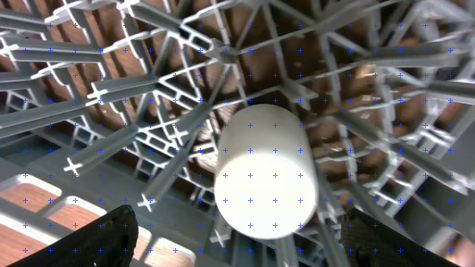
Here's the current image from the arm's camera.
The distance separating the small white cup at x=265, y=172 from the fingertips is 3.8 cm.
